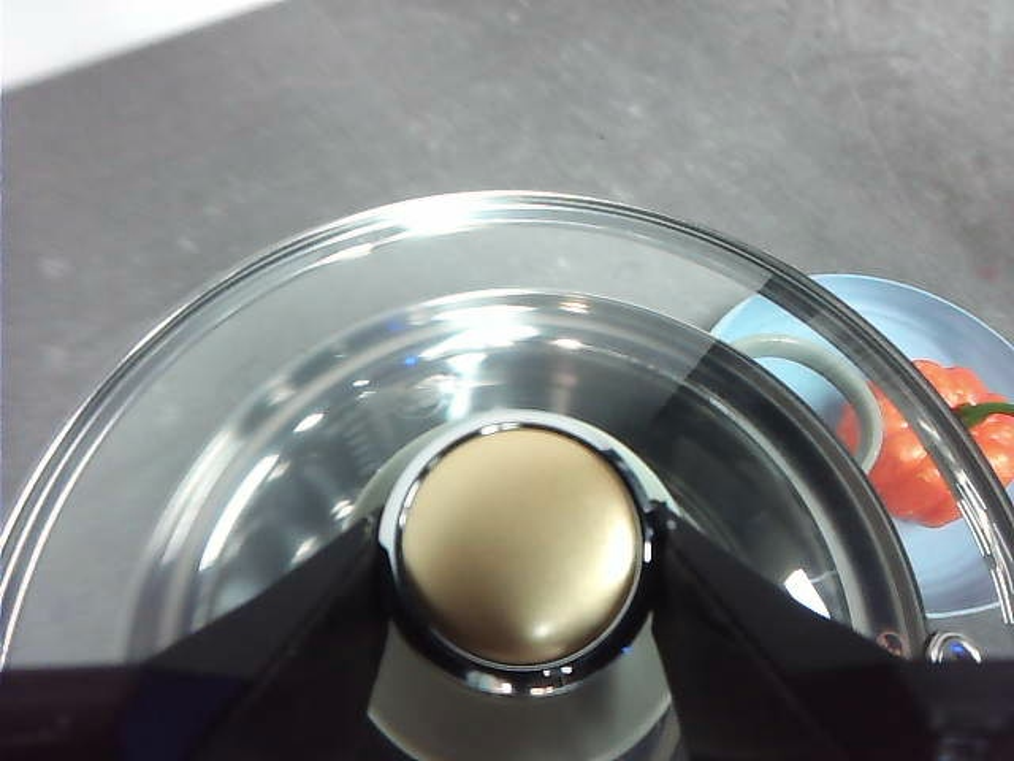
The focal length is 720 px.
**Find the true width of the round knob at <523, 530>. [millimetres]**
36

